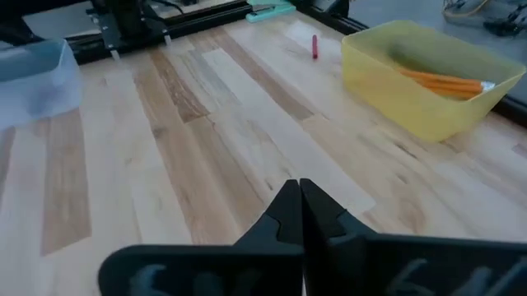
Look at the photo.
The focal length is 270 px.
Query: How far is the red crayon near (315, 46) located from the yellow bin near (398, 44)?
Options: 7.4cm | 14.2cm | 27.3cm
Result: 14.2cm
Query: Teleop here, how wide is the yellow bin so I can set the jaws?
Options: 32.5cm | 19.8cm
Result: 19.8cm
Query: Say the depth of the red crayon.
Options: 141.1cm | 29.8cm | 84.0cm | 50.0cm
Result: 50.0cm
